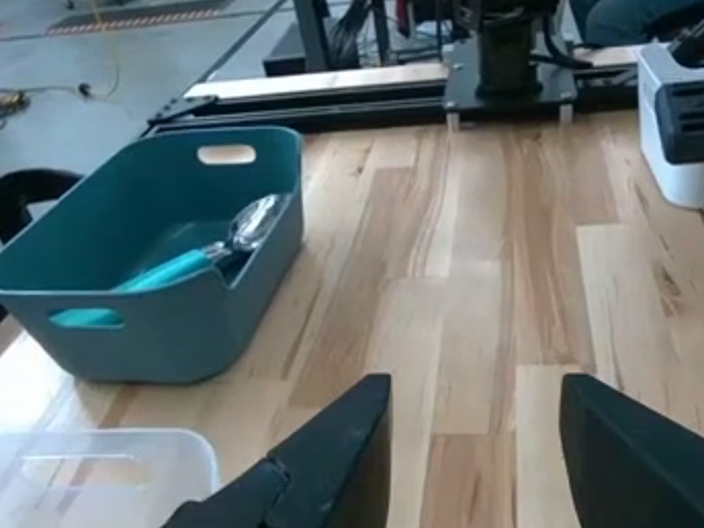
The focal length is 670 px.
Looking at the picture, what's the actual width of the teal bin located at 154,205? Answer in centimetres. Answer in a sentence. The teal bin located at 154,205 measures 21.7 centimetres across.
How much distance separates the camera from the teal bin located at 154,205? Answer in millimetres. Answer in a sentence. From the viewpoint of this photo, the teal bin located at 154,205 is 518 millimetres away.
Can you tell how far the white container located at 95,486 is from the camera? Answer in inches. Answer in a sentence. The camera is separated from the white container located at 95,486 by 13.4 inches.
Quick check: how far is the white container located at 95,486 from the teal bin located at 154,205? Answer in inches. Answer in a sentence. The 3D distance between the white container located at 95,486 and the teal bin located at 154,205 comes to 9.8 inches.
